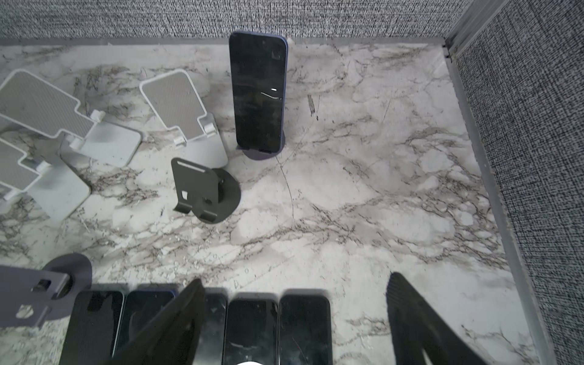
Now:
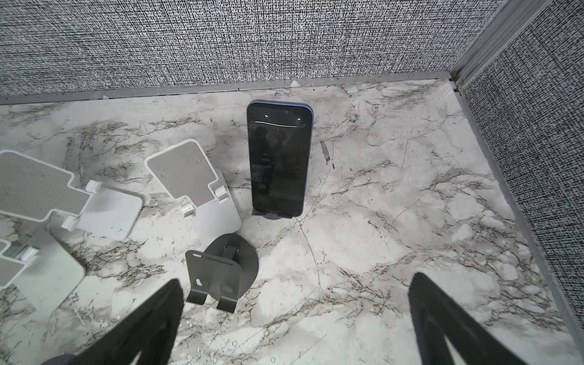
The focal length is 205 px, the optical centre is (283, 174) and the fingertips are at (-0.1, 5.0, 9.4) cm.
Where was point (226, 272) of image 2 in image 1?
[207, 185]
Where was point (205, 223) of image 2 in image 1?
[194, 156]
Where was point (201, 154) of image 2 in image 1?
[191, 87]
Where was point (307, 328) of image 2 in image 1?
[278, 249]
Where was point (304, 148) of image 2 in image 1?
[280, 82]
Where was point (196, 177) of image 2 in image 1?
[186, 109]
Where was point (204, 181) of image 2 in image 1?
[193, 114]
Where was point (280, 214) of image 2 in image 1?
[261, 150]
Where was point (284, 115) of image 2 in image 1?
[262, 46]
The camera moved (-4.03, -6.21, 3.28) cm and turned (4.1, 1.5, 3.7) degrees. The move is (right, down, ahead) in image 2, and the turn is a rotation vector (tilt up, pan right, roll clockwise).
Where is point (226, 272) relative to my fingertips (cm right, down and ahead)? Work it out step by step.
Same point in image 1: (207, 185)
Lens distortion: small
Corrected for the turn = (207, 185) rotated by (-4.1, -1.5, -3.7) degrees = (202, 205)
Parallax in y = 205 - 272 = -67 px
Pixels from centre = 205 - 174 = 31 px
Depth = (focal length * move down - pixels from centre * move ahead) / parallax = (205 * (-6.21) - 31 * 3.28) / (-67) = (-1273.05 - 101.68) / (-67) = -1374.73 / (-67) = 20.5 cm
Right of the camera: about -5.7 cm
Down from the camera: about 9.2 cm
From the fingertips = (right, down, depth) - fingertips = (-5.7, 9.2, 20.5) - (-0.1, 5.0, 9.4) = (-5.6, 4.2, 11.1) cm
Is that point where the fingertips would close? no
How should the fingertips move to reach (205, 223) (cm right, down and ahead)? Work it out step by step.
Same point in image 1: (194, 156)
Lens distortion: small, but non-square pixels can throw off triangulation
Depth by eye: about 32.1 cm
Right of the camera: about -12.3 cm
Down from the camera: about 7.2 cm
From the fingertips = (right, down, depth) - fingertips = (-12.3, 7.2, 32.1) - (-0.1, 5.0, 9.4) = (-12.2, 2.2, 22.7) cm
Is that point where the fingertips would close? no
